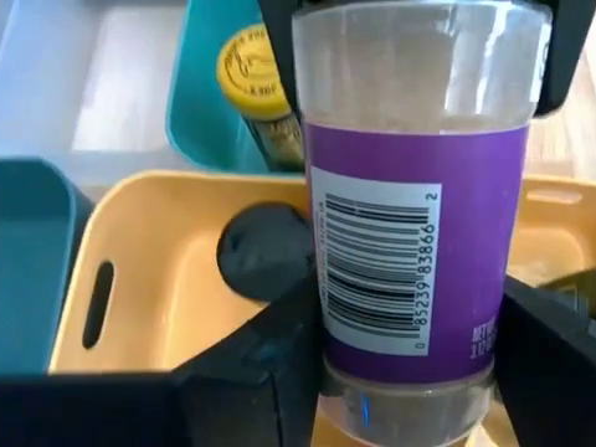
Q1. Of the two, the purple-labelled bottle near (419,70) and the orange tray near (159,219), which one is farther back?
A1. the orange tray

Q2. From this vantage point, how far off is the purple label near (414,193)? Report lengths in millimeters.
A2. roughly 65 millimeters

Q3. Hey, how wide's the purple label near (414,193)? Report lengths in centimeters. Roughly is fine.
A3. roughly 4 centimeters

